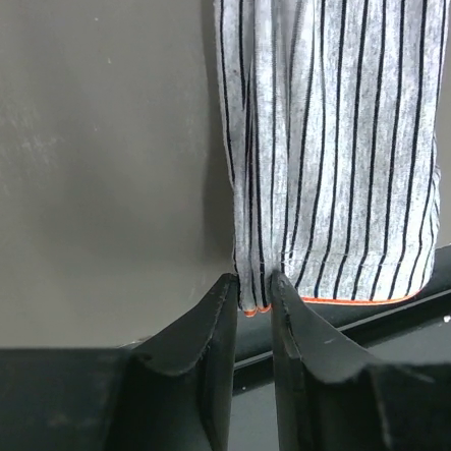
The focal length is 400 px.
Tell me the sideways offset of the grey striped underwear at pixel (329, 69) relative to the end effector.
[A] 1.0 inches to the left
[B] 1.0 inches to the right
B

How far forward, along the gripper's axis, is the grey striped underwear at pixel (329, 69) from the tips of the jaws?
[A] 4.4 inches
[B] 2.2 inches
[C] 3.1 inches
[D] 1.6 inches
D

